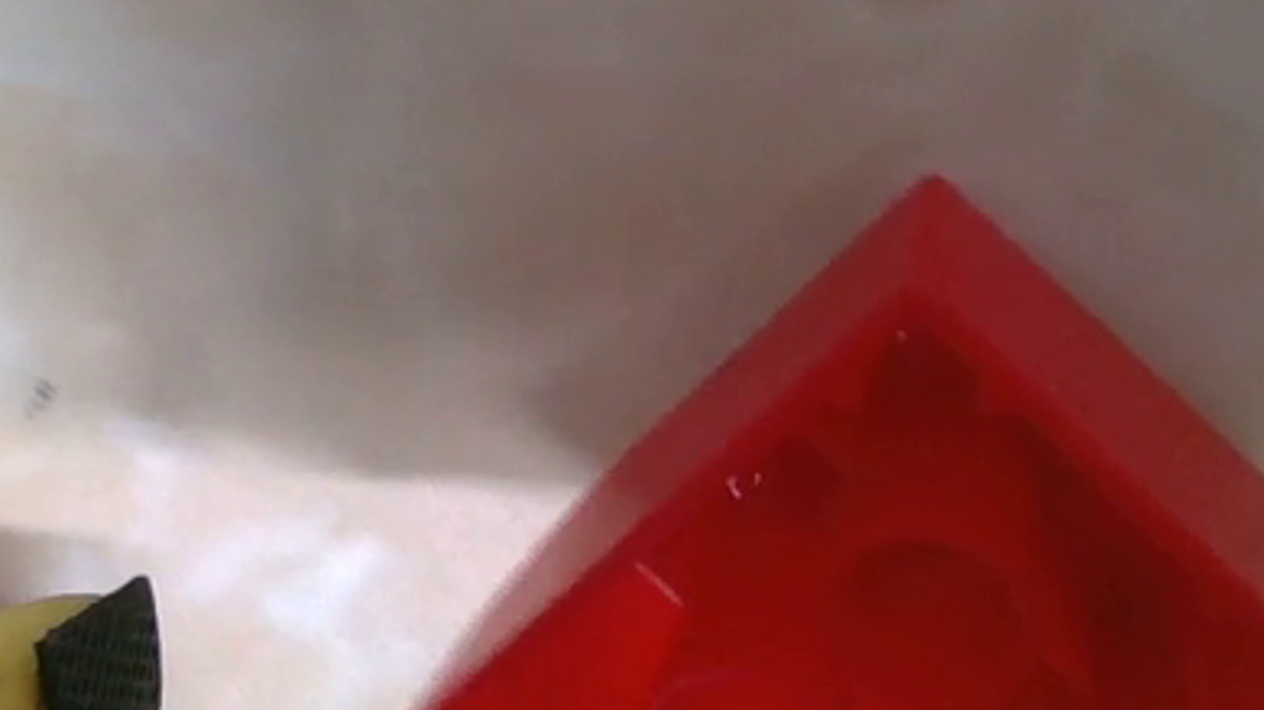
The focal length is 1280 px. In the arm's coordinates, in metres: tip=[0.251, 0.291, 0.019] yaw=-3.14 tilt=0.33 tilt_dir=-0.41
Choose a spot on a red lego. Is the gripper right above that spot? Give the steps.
Red lego: pixel (935, 598)
Where the gripper would land: (631, 657)
Offset right in the image ≈ 0.021 m
Offset up in the image ≈ 0.017 m
Image right, in the arm's axes = (cos(yaw), sin(yaw)) = (cos(-3.14), sin(-3.14)) = (-1.000, -0.002)
Image up, in the arm's axes = (-sin(yaw), cos(yaw)) = (0.002, -1.000)
Move = offset right × image right + offset up × image up = 0.021 × (-1.000, -0.002) + 0.017 × (0.002, -1.000) = (-0.021, -0.017) m
New position = tip + move = (0.251, 0.291) + (-0.021, -0.017) = (0.230, 0.274) m
Length of the move = √((-0.021)² + (-0.017)²) = 0.027 m
Lined up (within 0.02 m)? 0.027 ≥ 0.02, so no
